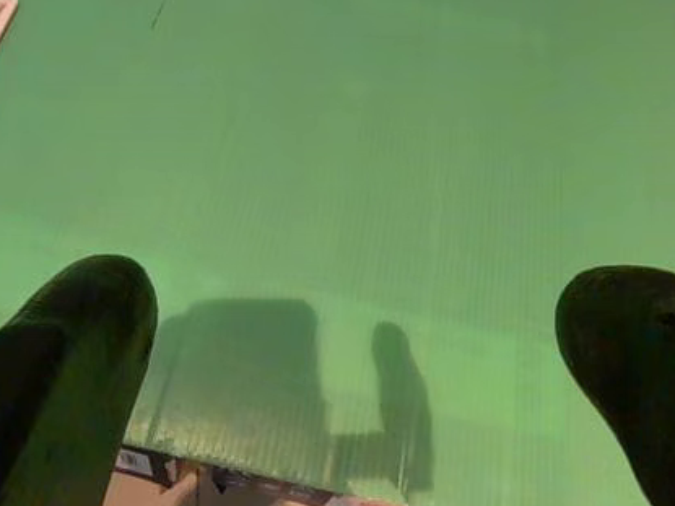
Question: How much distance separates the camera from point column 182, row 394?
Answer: 23 centimeters

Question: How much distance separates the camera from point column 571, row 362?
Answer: 10 centimeters

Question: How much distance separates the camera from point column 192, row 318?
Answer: 25 centimeters

